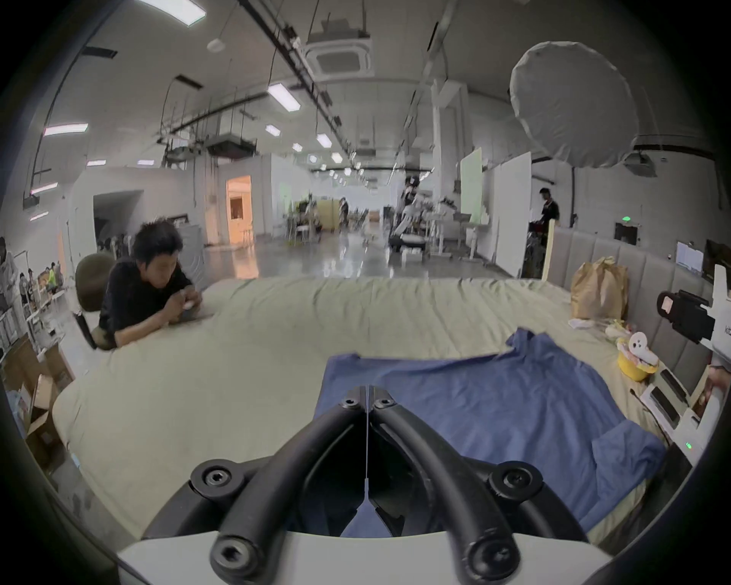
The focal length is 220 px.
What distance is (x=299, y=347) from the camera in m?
0.52

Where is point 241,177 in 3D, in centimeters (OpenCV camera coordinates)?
(-406.2, -380.2, 569.9)

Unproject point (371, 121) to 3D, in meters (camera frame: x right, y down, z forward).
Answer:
(0.198, -5.679, 5.724)

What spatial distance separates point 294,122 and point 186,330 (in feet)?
25.04

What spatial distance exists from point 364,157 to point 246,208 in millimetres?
4378

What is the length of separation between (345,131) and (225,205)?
475.1 cm

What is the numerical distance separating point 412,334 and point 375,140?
25.816 feet

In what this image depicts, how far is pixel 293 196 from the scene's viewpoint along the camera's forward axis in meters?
6.68

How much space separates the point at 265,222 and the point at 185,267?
16.145 ft

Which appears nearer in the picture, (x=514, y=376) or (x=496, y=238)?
(x=514, y=376)

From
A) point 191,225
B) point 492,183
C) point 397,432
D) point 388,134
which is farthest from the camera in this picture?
point 388,134

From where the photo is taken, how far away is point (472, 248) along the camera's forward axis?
371.6 centimetres

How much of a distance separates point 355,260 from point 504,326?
329.0cm

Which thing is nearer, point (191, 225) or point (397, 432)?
point (397, 432)

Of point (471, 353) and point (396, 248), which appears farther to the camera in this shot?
point (396, 248)

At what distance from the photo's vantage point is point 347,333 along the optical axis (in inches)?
22.86

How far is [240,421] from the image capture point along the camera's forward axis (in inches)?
11.58

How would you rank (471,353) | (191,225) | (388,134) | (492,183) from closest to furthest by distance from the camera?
(471,353) < (191,225) < (492,183) < (388,134)

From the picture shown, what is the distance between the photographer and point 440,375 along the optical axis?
1.385 ft

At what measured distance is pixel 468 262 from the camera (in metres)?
3.61

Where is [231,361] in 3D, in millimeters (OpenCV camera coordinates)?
(-321, 163, 440)

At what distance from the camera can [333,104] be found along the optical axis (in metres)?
5.03

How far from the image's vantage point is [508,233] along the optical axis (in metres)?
2.73
